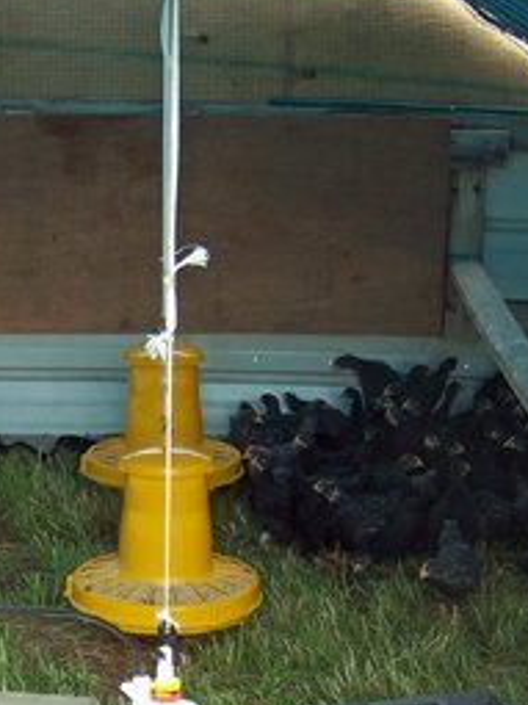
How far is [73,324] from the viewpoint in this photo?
5.49m

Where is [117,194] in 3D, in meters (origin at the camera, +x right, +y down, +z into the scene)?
(-0.47, -0.50, 5.48)

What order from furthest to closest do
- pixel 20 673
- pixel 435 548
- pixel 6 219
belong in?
pixel 6 219
pixel 435 548
pixel 20 673

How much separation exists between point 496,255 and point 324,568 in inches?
66.6

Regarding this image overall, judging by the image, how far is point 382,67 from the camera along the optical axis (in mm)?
5652

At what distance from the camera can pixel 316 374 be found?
5.54 metres

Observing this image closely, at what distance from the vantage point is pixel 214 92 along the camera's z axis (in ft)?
18.3

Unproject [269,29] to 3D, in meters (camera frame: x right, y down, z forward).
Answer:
(0.01, -1.04, 5.64)

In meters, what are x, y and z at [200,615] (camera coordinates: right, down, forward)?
(-0.13, 0.55, 3.51)

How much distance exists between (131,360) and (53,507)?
1.56ft

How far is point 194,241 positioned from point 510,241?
103 cm

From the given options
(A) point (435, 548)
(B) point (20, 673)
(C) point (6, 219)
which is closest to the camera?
(B) point (20, 673)

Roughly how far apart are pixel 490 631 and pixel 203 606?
2.56ft

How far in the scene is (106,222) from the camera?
5480 mm

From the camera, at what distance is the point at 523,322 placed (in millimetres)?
5568

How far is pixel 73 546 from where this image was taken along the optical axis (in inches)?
177

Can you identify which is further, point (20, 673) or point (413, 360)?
point (413, 360)

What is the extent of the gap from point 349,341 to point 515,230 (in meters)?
0.65

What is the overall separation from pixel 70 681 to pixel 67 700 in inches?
10.6

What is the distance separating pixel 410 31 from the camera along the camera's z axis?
5706 millimetres

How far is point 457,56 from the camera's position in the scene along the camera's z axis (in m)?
5.70

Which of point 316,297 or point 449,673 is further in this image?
point 316,297

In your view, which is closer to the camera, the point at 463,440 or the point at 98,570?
the point at 98,570
